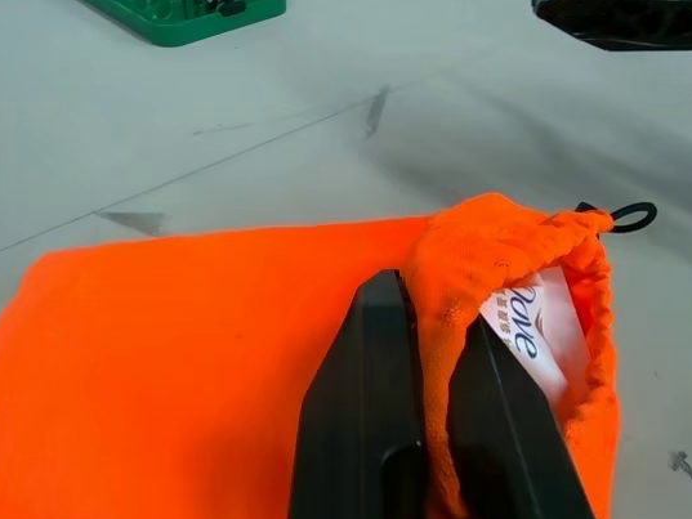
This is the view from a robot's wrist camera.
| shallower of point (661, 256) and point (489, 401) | point (489, 401) |
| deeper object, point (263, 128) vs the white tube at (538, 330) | point (263, 128) |
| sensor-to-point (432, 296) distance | 0.078 m |
